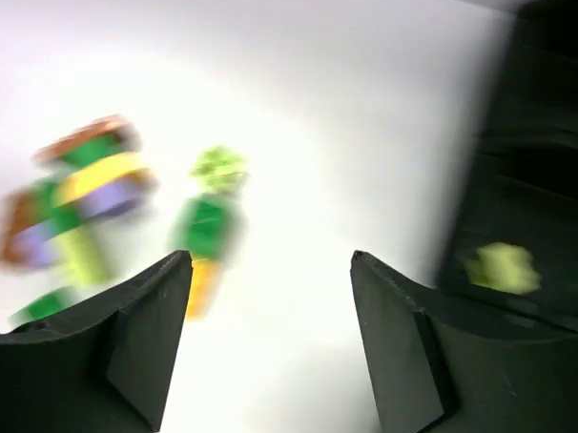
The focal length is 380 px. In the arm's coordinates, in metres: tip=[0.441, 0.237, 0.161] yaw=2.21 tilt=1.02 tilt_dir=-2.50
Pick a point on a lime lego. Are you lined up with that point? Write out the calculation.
Lime lego: pixel (502, 266)
Where the gripper would land if lowered vertically: (276, 264)
Offset right in the image ≈ 0.164 m
Offset up in the image ≈ -0.004 m
Image right, in the arm's axes = (cos(yaw), sin(yaw)) = (cos(2.21), sin(2.21)) = (-0.597, 0.803)
Image up, in the arm's axes = (-sin(yaw), cos(yaw)) = (-0.803, -0.597)
Move = offset right * image right + offset up * image up = 0.164 * (-0.597, 0.803) + (-0.004) * (-0.803, -0.597) = (-0.095, 0.134) m
Goal = tip + move = (0.441, 0.237) + (-0.095, 0.134) = (0.346, 0.371) m
Length of the move = sqrt((-0.095)^2 + 0.134^2) = 0.164 m
Lined up (within 0.02 m)? 0.164 >= 0.02, so no
